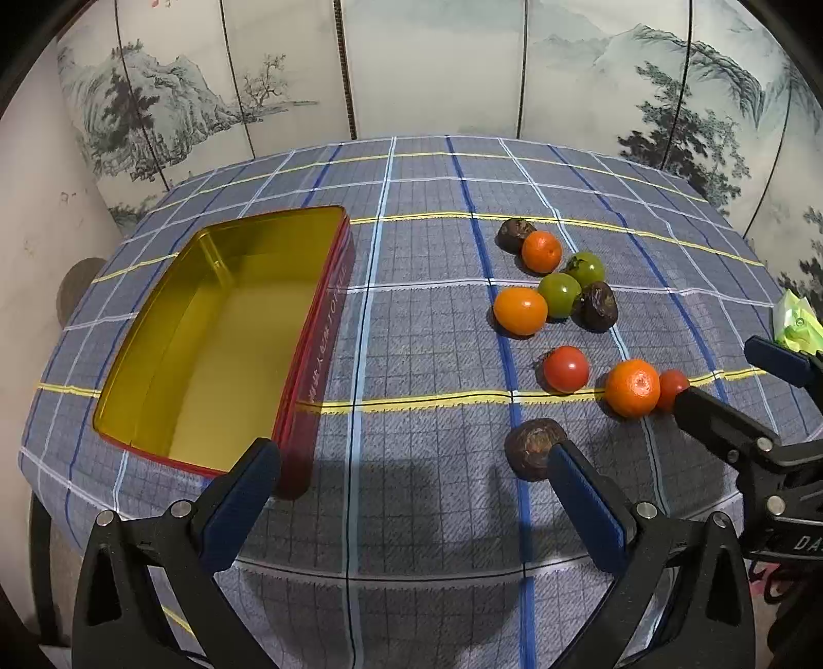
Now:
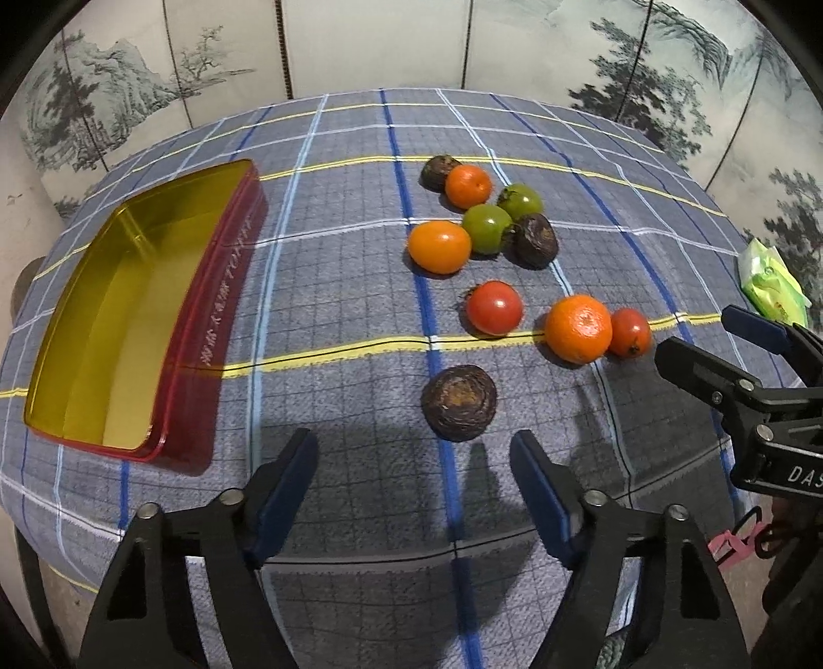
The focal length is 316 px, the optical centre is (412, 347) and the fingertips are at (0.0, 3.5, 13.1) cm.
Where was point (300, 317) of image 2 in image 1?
[396, 365]
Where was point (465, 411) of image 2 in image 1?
[543, 456]
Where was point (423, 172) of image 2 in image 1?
[499, 233]
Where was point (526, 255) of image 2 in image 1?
[592, 321]
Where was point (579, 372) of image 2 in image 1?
[631, 425]
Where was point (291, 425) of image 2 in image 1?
[389, 462]
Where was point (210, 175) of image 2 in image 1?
[302, 215]
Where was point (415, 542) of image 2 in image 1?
[496, 562]
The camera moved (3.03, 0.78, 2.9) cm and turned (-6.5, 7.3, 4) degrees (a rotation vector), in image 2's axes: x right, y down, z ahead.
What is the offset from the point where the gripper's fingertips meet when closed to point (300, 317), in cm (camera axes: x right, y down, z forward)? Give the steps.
In image 1: (396, 365)
Lens distortion: too large to triangulate
Depth by eye: about 18.2 cm
Right of the camera: about -6.8 cm
Down from the camera: about -1.8 cm
Offset = (right, down, depth) - fingertips = (-6.8, -1.8, 18.2) - (0.0, 3.5, 13.1) = (-6.8, -5.3, 5.1) cm
Would closing now pinch that exact spot? no
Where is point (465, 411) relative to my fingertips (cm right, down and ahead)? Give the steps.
In image 1: (543, 456)
Lens distortion: too large to triangulate
Depth by eye: about 13.7 cm
Right of the camera = (x - centre x) * depth / focal length = (465 - 412) * 13.7 / 316 = 2.3 cm
Down from the camera = (y - centre y) * depth / focal length = (411 - 347) * 13.7 / 316 = 2.8 cm
Offset = (right, down, depth) - fingertips = (2.3, 2.8, 13.7) - (0.0, 3.5, 13.1) = (2.3, -0.7, 0.6) cm
Would closing now pinch that exact spot? maybe
